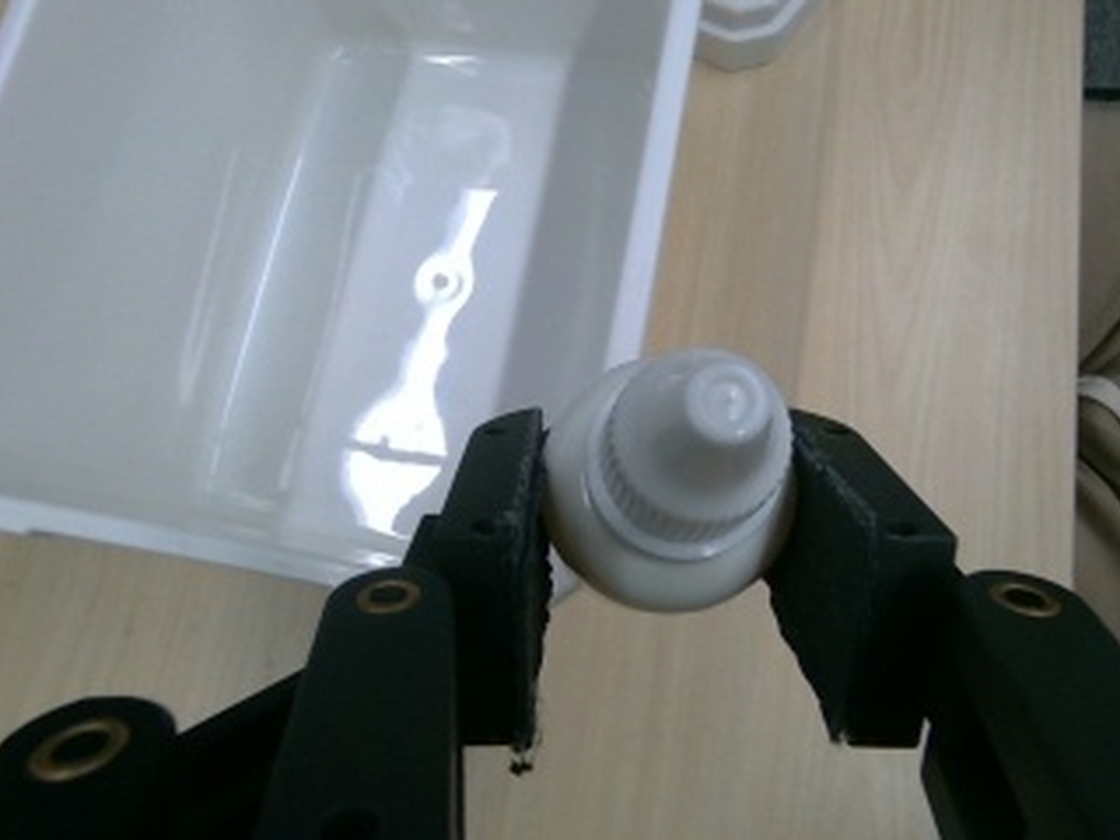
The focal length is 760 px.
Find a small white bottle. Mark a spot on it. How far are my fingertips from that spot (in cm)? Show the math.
Where the fingertips would meet: at (656, 470), depth ≈ 11.4 cm
Small white bottle: at (670, 442), depth ≈ 7.7 cm
Ahead = object depth - fingertip depth = 7.7 - 11.4 = -3.7 cm
Right of the fingertips ≈ -0.2 cm
Down from the fingertips ≈ -0.5 cm
Distance = √(ahead² + right² + down²) = √((-3.7)² + (-0.2)² + (-0.5)²) = 3.7 cm
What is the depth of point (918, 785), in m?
0.26
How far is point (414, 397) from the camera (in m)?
0.30
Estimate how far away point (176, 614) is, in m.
0.29
